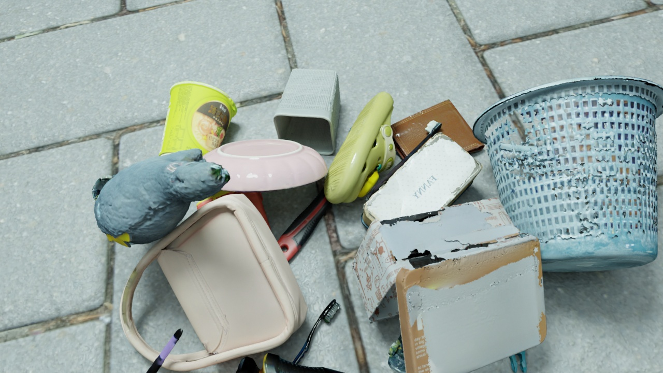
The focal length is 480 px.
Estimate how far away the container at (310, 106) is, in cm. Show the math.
Edges: (321, 69), (321, 154)
Real span ≈ 13.8 cm
Span in the image = 154 − 69 = 85 px
Distance from the camera = focal length × real span ÷ span in the image = 480 × 13.8 ÷ 85 = 77.9 cm
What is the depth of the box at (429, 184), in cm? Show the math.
Edges: (453, 140), (368, 226)
Real span ≈ 17.0 cm
Span in the image = √((453 − 368)² + (226 − 140)²) = 121 px
Distance from the camera = focal length × real span ÷ span in the image = 480 × 17.0 ÷ 121 = 67.4 cm
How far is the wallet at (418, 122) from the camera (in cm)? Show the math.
Edges: (394, 143), (483, 144)
Real span ≈ 14.1 cm
Span in the image = √((483 − 394)² + (144 − 143)²) = 89 px
Distance from the camera = focal length × real span ÷ span in the image = 480 × 14.1 ÷ 89 = 76.0 cm
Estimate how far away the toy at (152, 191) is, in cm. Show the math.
Edges: (97, 226), (227, 170)
Real span ≈ 17.3 cm
Span in the image = √((227 − 97)² + (226 − 170)²) = 142 px
Distance from the camera = focal length × real span ÷ span in the image = 480 × 17.3 ÷ 142 = 58.5 cm
